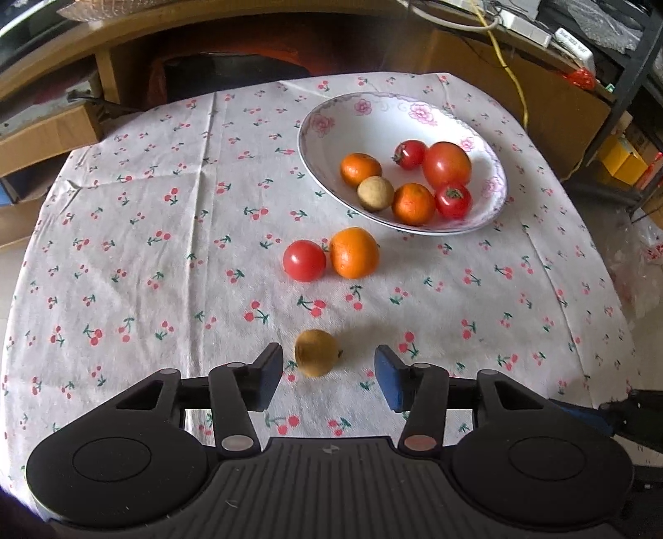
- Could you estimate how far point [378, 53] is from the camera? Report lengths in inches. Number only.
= 12.9
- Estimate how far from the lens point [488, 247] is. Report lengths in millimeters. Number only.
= 238
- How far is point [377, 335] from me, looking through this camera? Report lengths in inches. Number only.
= 7.7
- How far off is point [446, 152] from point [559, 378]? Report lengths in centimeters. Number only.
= 20.3
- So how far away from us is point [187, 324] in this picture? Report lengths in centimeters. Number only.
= 18.4
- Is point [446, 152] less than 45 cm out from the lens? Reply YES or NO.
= YES
